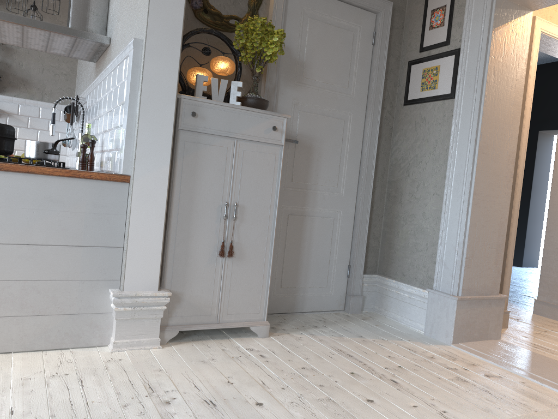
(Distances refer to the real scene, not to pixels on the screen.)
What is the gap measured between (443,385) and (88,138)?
2.40 meters

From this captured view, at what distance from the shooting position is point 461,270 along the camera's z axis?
3.05m

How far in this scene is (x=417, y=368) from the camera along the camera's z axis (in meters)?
2.54

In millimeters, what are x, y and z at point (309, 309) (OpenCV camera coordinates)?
(67, 708, 3435)

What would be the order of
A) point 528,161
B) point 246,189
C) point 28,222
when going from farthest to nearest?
point 528,161 → point 246,189 → point 28,222

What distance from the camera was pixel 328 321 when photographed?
329 cm

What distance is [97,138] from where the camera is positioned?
3.16m

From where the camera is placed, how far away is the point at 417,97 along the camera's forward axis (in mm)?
3493

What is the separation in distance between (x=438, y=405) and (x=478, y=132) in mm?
1698

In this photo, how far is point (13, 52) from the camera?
4.94 m

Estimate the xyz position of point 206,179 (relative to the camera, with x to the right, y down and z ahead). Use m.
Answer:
(-0.49, -0.16, 2.56)

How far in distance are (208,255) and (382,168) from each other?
1.65 meters

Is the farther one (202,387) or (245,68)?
(245,68)

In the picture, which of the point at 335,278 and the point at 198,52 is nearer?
the point at 198,52

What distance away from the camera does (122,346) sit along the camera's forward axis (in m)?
2.36

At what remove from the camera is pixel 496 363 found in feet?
8.96

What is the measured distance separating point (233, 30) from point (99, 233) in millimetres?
1497

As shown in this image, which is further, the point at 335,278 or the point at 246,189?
the point at 335,278

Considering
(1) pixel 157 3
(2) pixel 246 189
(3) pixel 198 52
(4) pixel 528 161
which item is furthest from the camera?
(4) pixel 528 161

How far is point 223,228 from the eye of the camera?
8.65 ft

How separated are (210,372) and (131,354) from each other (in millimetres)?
425

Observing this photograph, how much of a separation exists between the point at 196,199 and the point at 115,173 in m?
0.45

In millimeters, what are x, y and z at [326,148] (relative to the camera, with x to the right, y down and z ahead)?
(185, -431, 3392)
